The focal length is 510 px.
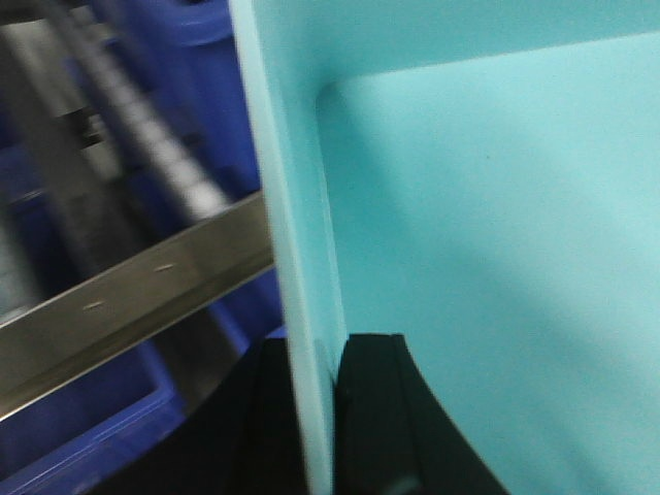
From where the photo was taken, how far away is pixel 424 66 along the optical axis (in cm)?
18.2

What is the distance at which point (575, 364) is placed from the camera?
16.0 centimetres

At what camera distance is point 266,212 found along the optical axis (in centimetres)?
38.8

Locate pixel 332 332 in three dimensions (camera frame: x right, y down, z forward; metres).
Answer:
(0.004, 0.025, 0.118)

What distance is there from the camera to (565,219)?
172 millimetres

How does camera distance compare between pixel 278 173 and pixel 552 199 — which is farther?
pixel 552 199

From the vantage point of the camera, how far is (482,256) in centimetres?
16.9

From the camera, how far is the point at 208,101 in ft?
1.250

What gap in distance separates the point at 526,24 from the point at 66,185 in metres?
0.375

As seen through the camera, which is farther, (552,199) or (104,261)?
(104,261)

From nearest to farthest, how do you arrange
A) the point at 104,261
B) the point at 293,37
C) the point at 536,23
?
1. the point at 293,37
2. the point at 536,23
3. the point at 104,261

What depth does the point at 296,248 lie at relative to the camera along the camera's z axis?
0.306 feet

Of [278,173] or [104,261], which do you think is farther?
[104,261]

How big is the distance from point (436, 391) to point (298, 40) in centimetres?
11.3

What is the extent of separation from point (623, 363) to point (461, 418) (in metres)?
0.053

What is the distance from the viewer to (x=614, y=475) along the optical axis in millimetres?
150

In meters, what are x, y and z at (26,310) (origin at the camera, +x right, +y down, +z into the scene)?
(-0.185, 0.055, 0.330)

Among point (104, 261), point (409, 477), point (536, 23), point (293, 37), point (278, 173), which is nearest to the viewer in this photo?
point (409, 477)

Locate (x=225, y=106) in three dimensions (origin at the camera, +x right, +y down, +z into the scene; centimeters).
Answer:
(-6.8, -8.9, 38.2)

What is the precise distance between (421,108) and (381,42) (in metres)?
0.029

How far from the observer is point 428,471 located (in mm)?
65

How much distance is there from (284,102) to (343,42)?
5.6 cm

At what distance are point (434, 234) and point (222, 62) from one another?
227 mm
